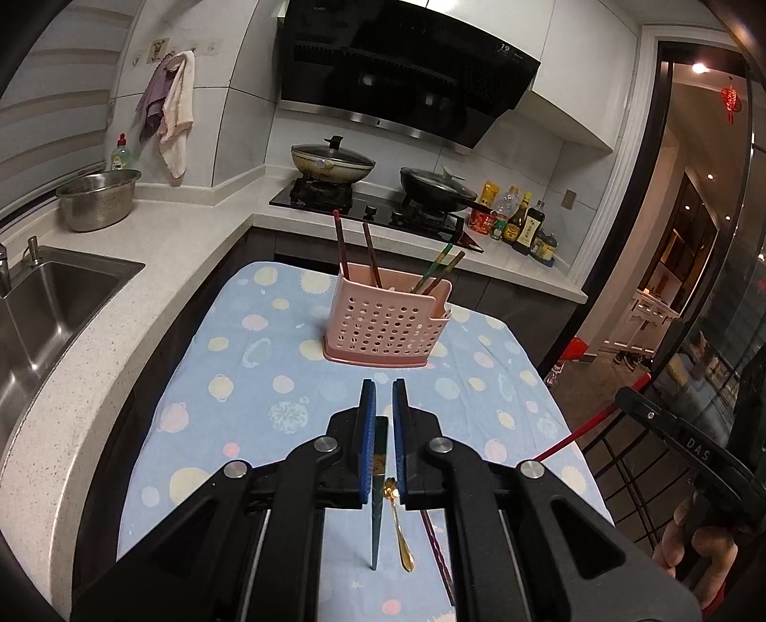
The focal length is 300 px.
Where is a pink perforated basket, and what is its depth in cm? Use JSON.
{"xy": [387, 328], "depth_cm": 43.6}
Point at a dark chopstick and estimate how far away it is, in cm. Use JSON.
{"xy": [437, 550], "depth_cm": 24.1}
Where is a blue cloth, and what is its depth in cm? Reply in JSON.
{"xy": [249, 383], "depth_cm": 36.1}
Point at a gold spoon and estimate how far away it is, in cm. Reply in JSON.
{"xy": [399, 524], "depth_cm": 26.5}
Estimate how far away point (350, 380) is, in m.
0.433
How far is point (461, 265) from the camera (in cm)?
91.1
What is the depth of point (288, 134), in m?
1.108
